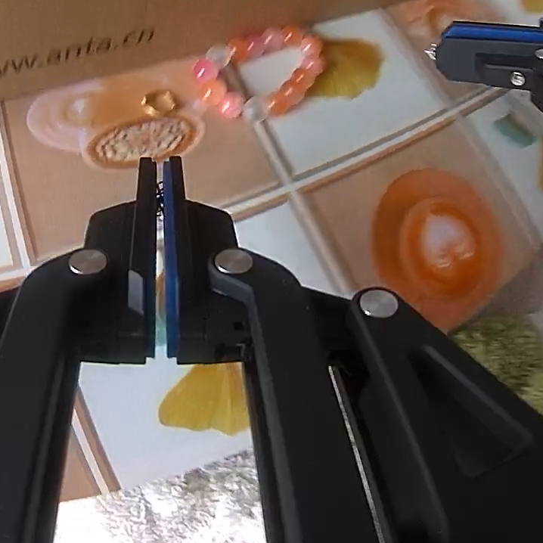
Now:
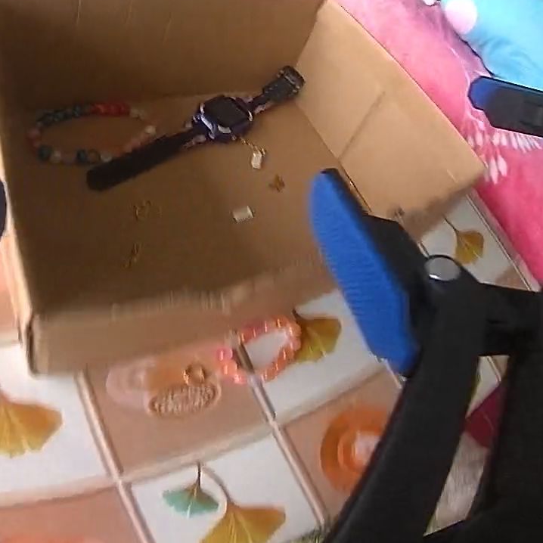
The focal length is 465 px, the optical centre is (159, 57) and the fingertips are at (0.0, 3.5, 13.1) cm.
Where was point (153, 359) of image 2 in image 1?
[99, 83]
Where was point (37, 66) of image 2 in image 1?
out of view
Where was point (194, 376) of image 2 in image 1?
[159, 105]
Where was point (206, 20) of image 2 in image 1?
out of view
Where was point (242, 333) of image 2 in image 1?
[233, 47]
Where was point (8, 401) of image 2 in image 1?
out of view
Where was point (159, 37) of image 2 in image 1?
out of view
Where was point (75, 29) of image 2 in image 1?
out of view
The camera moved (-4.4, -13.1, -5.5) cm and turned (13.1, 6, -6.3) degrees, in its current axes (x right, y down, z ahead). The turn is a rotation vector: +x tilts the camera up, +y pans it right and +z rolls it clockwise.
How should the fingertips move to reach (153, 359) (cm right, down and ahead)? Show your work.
In image 1: (99, 83)
Lens distortion: too large to triangulate
Depth by eye ~ 23.3 cm
Right of the camera ~ -0.4 cm
Down from the camera ~ 17.9 cm
Offset = (right, down, depth) - fingertips = (-0.4, 17.9, 23.3) - (0.0, 3.5, 13.1) = (-0.4, 14.4, 10.2) cm
Would the fingertips close on that exact spot? no
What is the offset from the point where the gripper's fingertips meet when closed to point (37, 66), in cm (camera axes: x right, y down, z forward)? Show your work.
In image 1: out of view, so can't triangulate
Depth by eye ~ 34.3 cm
Right of the camera ~ -9.3 cm
Down from the camera ~ 0.7 cm
Offset = (right, down, depth) - fingertips = (-9.3, 0.7, 34.3) - (0.0, 3.5, 13.1) = (-9.3, -2.8, 21.2) cm
Would the fingertips close on that exact spot? no
